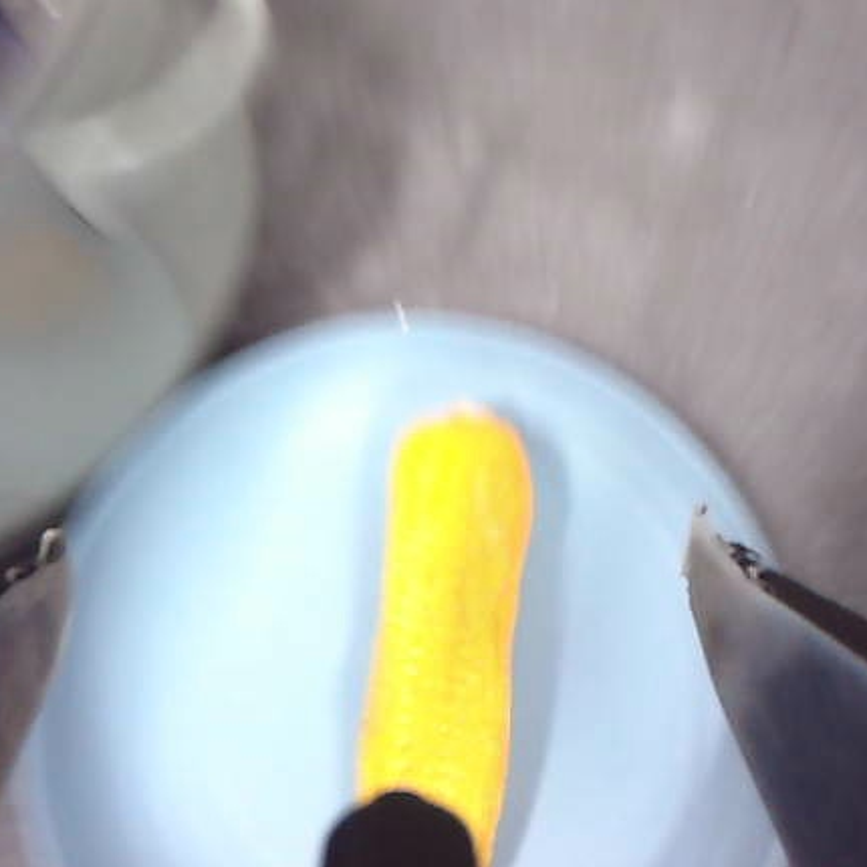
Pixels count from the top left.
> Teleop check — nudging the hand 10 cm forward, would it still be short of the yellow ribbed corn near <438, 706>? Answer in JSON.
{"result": false}
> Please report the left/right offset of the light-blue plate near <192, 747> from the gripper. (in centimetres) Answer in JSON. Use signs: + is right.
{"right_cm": -5.3}
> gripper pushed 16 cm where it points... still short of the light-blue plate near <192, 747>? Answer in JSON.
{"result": false}
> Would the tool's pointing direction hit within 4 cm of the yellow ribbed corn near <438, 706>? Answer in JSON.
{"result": false}
